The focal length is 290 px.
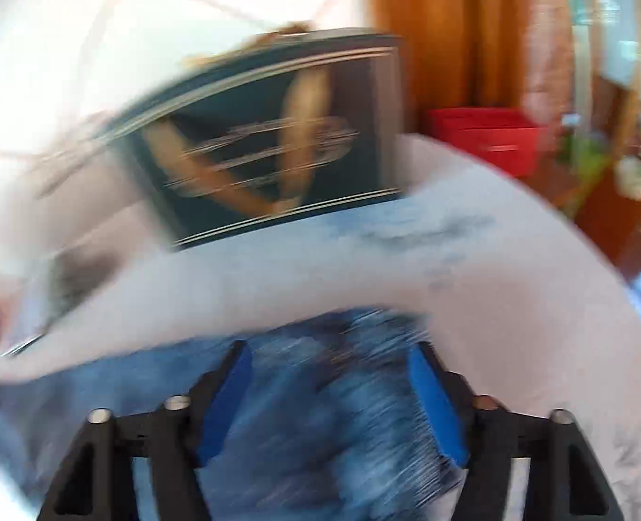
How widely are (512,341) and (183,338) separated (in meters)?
0.30

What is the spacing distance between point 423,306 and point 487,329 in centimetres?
6.1

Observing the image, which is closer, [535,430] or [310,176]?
[535,430]

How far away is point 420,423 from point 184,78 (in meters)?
0.31

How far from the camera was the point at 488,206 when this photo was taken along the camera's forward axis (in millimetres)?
298

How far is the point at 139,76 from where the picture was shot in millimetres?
422

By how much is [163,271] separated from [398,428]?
308 mm

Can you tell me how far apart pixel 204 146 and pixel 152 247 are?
19.2cm

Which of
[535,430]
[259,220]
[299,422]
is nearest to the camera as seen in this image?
[535,430]

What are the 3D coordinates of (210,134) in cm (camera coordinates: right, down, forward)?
(-9.8, -11.2, 22.8)

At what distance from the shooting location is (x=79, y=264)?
0.33 m

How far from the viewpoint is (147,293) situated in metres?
0.30

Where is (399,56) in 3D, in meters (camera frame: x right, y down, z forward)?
(0.069, -0.182, 0.204)

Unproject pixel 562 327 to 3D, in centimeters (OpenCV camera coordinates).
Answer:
(22.2, 6.0, 19.3)

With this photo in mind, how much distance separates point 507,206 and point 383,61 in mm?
221

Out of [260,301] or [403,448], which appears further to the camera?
[260,301]

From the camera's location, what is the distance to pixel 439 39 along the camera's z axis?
0.49 meters

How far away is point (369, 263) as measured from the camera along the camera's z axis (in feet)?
0.91

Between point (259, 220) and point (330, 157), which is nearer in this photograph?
point (330, 157)

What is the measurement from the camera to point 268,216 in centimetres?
31.4

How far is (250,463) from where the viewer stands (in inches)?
5.86

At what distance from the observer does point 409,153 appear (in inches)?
15.18

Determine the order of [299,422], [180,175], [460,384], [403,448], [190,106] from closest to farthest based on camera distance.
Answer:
[460,384], [403,448], [299,422], [190,106], [180,175]
